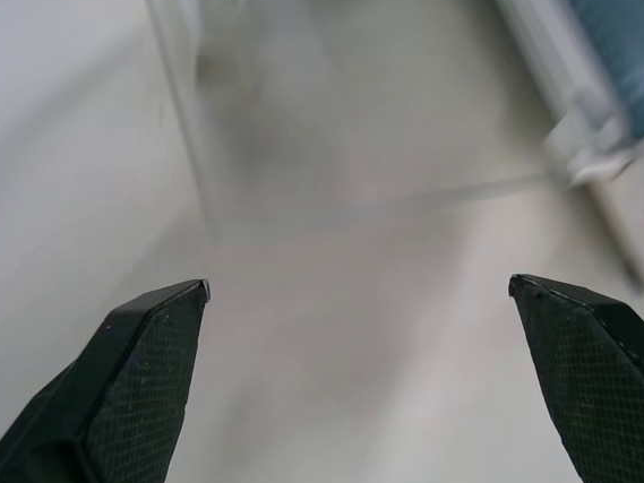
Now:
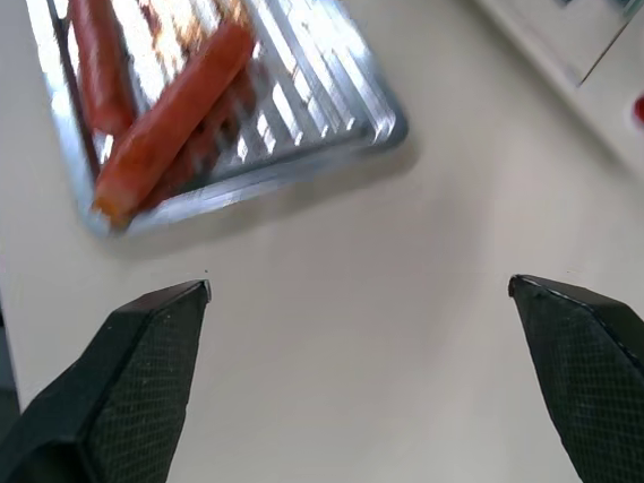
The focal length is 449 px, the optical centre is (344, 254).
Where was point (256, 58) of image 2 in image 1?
moved
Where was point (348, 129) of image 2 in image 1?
moved
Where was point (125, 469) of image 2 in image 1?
on the gripper
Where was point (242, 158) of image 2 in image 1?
moved
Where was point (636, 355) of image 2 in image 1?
on the gripper
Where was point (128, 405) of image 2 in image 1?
on the gripper
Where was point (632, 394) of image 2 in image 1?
on the gripper
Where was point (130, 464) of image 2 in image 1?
on the gripper
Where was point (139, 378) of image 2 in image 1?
on the gripper
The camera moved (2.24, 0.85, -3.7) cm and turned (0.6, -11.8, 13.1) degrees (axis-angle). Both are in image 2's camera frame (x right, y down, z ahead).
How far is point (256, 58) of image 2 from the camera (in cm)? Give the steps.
In image 1: it moved, so can't triangulate
Depth ≈ 22.3 cm
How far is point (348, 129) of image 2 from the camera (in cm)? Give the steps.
In image 1: it moved, so can't triangulate
Depth ≈ 21.1 cm
